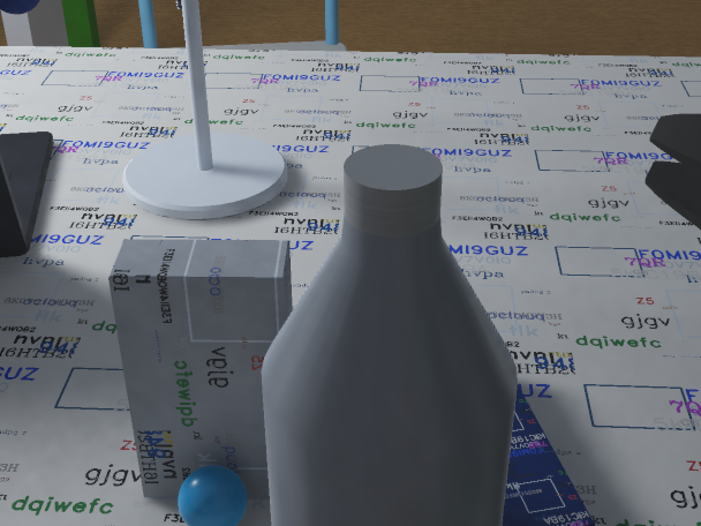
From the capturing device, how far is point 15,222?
0.81m

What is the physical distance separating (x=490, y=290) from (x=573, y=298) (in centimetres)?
6.4

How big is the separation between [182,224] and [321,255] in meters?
0.13

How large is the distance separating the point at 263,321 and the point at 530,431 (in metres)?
0.19

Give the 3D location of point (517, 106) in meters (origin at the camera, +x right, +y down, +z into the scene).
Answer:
(0.178, -0.167, 1.090)

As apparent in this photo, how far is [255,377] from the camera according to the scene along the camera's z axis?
563mm

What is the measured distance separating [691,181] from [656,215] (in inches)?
7.35

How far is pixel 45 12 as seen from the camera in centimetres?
251.4

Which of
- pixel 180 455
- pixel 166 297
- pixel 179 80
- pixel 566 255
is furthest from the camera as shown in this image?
pixel 179 80

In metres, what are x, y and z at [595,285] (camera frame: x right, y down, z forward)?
(0.194, 0.018, 0.805)

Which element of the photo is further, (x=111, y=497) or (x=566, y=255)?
(x=566, y=255)

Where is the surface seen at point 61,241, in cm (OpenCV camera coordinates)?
(-24.5, -1.8, 86.4)

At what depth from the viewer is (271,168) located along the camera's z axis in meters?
0.94

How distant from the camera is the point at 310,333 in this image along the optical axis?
0.32 metres

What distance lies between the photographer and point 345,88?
3.719 feet

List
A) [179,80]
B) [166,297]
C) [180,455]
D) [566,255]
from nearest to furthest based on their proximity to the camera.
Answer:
[166,297], [180,455], [566,255], [179,80]

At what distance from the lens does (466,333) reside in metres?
0.32

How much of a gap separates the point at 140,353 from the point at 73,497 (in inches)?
4.86

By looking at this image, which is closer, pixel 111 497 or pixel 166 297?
pixel 166 297

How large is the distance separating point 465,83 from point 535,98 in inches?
3.29

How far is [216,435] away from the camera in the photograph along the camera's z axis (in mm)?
587

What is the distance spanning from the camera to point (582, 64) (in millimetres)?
1189
